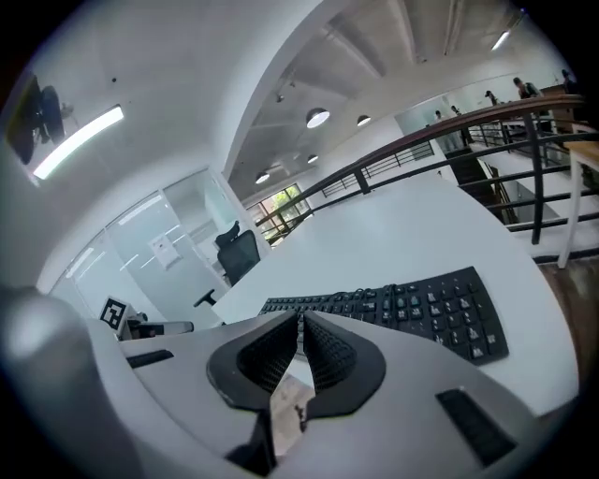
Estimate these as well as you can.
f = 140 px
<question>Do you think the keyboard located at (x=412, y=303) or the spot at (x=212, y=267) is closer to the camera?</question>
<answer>The keyboard located at (x=412, y=303).</answer>
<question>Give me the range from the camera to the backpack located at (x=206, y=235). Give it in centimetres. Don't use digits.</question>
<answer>Not in view.</answer>
